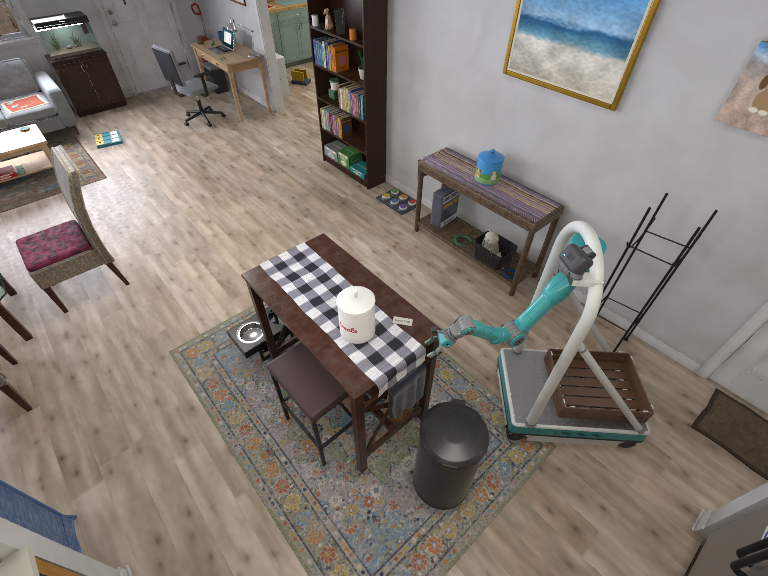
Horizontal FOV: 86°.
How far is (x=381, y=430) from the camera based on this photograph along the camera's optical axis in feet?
8.85

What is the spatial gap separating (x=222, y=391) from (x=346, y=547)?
4.319 ft

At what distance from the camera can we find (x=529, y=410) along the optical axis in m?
2.54

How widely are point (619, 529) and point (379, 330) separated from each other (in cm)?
176.1

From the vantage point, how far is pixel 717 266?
8.473 feet

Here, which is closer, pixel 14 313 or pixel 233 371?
pixel 233 371

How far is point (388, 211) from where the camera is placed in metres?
4.38

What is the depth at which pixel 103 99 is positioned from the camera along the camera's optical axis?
5902mm

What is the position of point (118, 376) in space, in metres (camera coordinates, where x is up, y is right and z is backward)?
(-0.634, -1.901, -2.972)

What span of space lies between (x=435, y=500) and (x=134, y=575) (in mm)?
1614

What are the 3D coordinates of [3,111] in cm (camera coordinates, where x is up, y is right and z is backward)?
(215.6, -464.8, -506.9)

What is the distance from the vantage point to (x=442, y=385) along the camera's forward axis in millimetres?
2931

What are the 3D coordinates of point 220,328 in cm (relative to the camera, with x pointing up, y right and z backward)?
(-32.0, -129.0, -327.4)

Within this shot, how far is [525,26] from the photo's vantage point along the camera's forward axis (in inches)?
108.48

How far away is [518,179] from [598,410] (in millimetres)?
1884

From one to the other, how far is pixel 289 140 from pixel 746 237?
15.839 feet

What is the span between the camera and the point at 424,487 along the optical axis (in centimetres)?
226.2

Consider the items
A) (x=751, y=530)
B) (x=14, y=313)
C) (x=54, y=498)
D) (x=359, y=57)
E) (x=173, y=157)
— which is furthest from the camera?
(x=173, y=157)

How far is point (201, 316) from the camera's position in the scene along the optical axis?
11.037 ft

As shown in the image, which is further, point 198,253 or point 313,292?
point 198,253

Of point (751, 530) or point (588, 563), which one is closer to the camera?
point (751, 530)

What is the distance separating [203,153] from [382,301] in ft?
13.56

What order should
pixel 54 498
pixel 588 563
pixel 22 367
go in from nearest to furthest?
pixel 588 563, pixel 54 498, pixel 22 367
